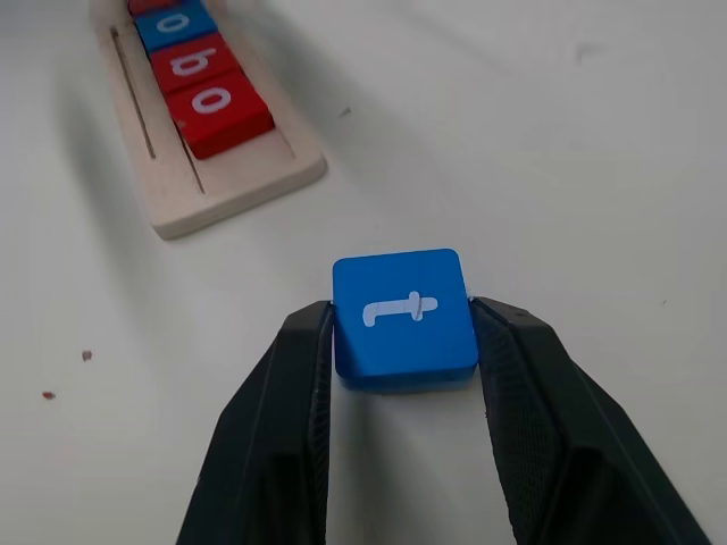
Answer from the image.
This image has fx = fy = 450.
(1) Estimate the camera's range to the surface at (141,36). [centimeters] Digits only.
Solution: 19.4
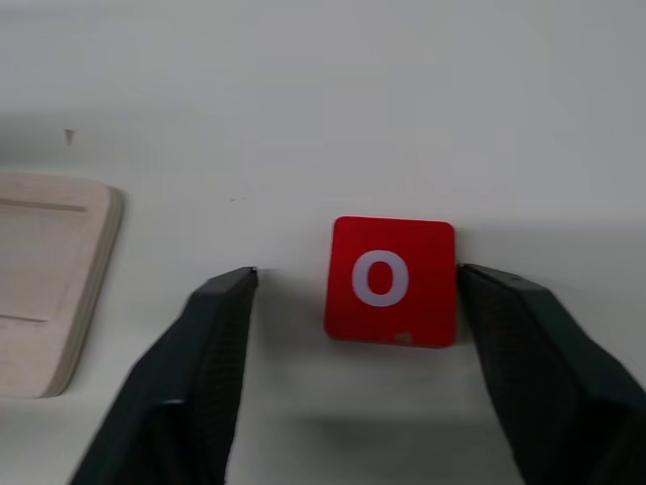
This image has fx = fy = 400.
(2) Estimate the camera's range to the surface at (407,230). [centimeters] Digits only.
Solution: 10.5
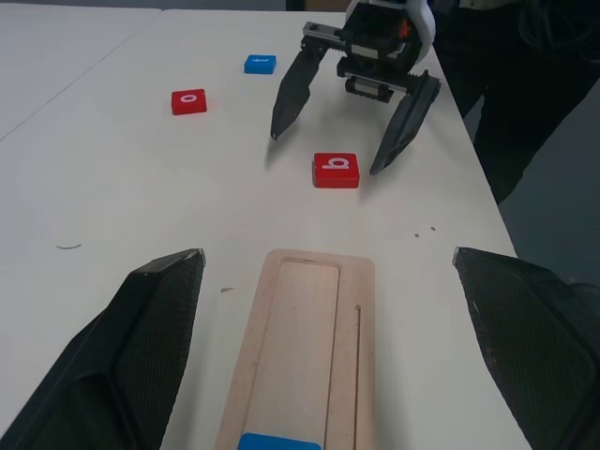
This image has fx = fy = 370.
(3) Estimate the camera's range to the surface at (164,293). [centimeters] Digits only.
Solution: 7.6
